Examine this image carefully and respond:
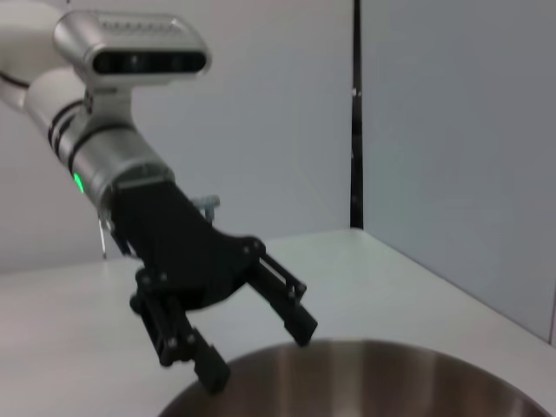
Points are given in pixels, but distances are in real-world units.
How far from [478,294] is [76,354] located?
1.539ft

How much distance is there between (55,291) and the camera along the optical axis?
0.71 meters

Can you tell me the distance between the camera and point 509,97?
55.1 cm

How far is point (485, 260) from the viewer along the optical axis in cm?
62.5

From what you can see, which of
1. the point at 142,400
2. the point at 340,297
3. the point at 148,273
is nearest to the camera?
the point at 148,273

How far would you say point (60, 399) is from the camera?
0.49 m

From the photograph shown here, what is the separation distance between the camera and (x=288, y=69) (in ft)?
2.72

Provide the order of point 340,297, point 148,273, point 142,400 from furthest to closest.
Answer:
point 340,297, point 142,400, point 148,273

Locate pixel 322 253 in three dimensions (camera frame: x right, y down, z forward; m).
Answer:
(0.060, 0.068, 0.816)

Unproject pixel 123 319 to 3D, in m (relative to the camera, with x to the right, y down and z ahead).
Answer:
(-0.192, 0.131, 0.635)

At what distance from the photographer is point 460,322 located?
1.961ft

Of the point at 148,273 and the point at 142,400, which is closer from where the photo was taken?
the point at 148,273

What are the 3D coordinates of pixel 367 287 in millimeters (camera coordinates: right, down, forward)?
(110, 103, 692)

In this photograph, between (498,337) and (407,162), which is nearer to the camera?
(498,337)

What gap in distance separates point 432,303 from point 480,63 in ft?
0.94

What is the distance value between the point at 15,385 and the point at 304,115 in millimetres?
557

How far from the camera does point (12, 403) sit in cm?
49.0

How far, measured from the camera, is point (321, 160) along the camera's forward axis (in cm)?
89.1

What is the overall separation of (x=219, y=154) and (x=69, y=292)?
0.989 feet

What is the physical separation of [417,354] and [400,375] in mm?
20

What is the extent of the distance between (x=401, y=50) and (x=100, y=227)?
523 millimetres

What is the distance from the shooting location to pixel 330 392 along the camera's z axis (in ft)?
1.22

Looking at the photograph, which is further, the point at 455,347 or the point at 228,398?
the point at 455,347
